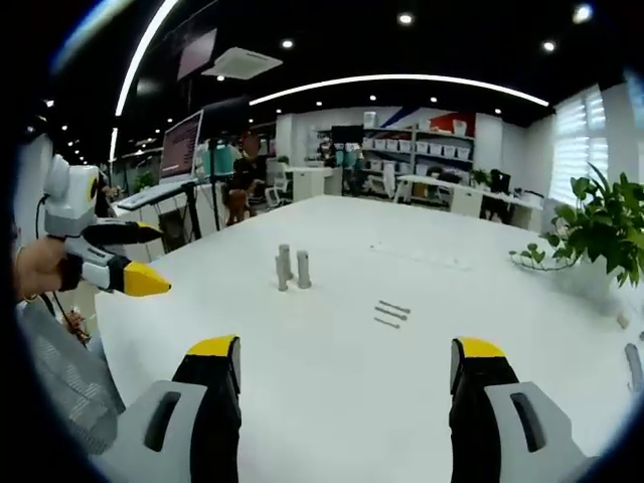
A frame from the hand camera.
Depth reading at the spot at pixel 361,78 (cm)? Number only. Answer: 327.4
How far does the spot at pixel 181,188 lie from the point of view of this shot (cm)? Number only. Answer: 53.3
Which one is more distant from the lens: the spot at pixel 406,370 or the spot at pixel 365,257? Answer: spot at pixel 365,257
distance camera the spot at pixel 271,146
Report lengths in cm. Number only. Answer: 605.9
